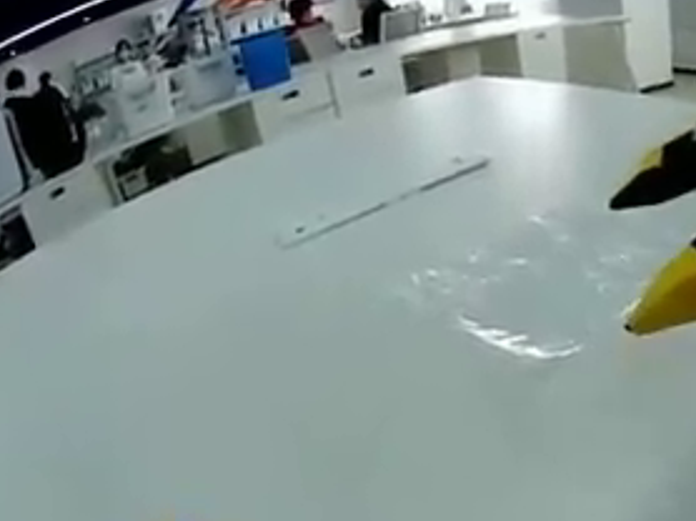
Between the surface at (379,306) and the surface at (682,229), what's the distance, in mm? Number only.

290

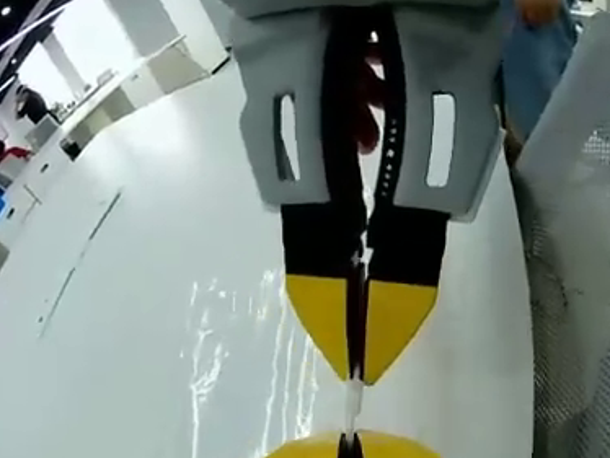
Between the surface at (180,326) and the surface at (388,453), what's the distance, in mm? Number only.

260

